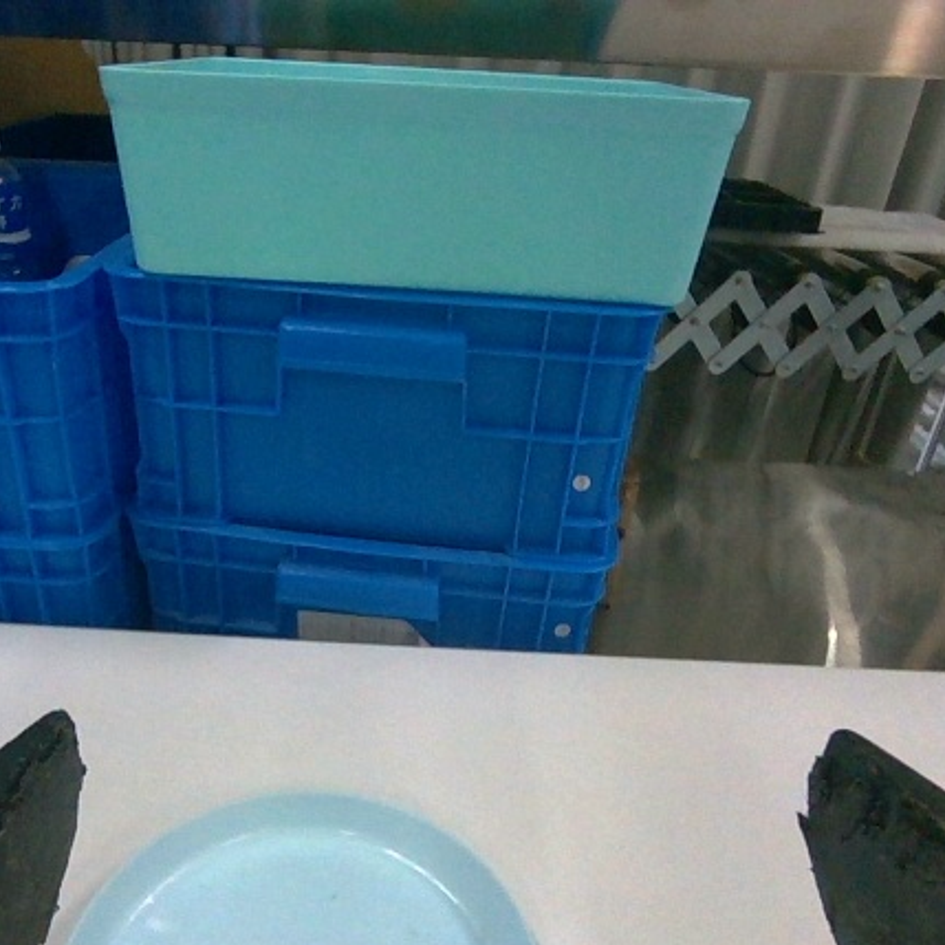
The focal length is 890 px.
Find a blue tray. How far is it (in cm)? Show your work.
Location: (302, 937)
Edge pixels: (75, 925), (525, 925)
Apparent size = 525 - 75 = 450 px
Physical size: about 18.5 cm
Distance = focal length * physical size / apparent size = 890 * 18.5 / 450 = 36.6 cm
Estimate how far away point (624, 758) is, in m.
0.473
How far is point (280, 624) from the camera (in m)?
0.600
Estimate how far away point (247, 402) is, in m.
0.524
